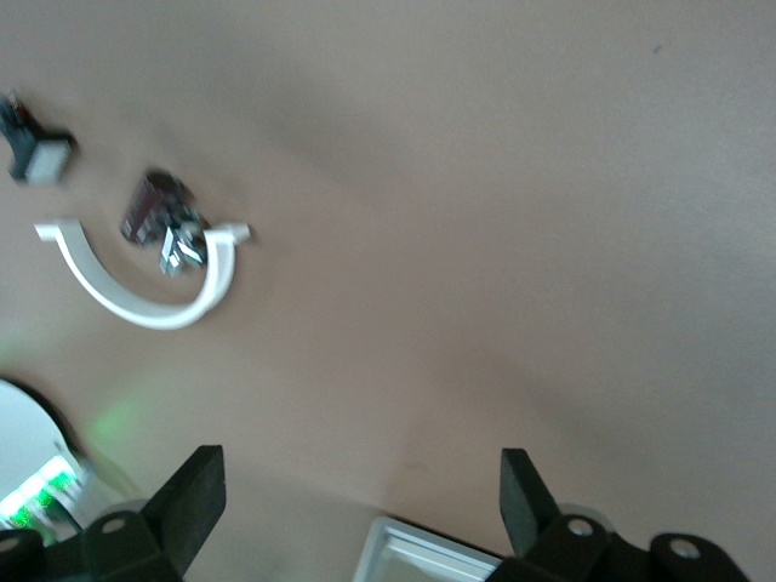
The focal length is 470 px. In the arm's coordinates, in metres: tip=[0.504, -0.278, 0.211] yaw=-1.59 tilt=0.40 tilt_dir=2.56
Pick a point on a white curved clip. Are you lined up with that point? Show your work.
White curved clip: at (141, 312)
Going straight down, the gripper lands at: (439, 263)
Error right in the image ≈ -0.272 m
Error up in the image ≈ -0.061 m
Image right, in the arm's axes = (cos(yaw), sin(yaw)) = (cos(-1.59), sin(-1.59)) = (-0.019, -1.000)
Image up, in the arm's axes = (-sin(yaw), cos(yaw)) = (1.000, -0.019)
Move = error right × image right + error up × image up = -0.272 × (-0.019, -1.000) + (-0.061) × (1.000, -0.019) = (-0.056, 0.273) m
Target = tip + move = (0.504, -0.278) + (-0.056, 0.273) = (0.448, -0.005) m
Distance to move = √((-0.056)² + 0.273²) = 0.279 m
Lined up (within 0.02 m)? 0.279 ≥ 0.02, so no
